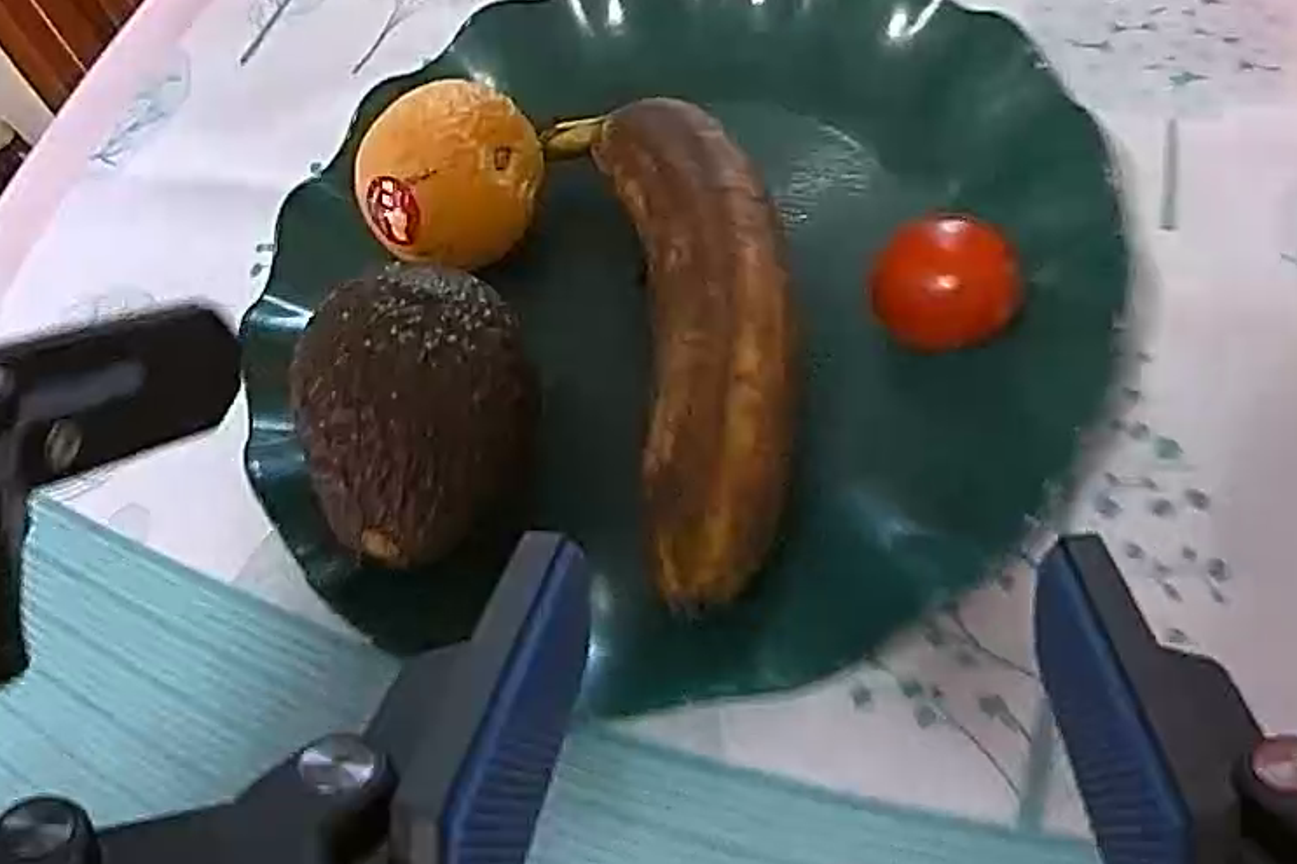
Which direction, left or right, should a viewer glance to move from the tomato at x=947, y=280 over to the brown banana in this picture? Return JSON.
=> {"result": "left"}
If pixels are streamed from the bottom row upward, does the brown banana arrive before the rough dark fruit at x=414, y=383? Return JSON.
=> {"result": "no"}
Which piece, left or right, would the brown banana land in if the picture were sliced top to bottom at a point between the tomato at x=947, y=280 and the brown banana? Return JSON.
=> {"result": "left"}
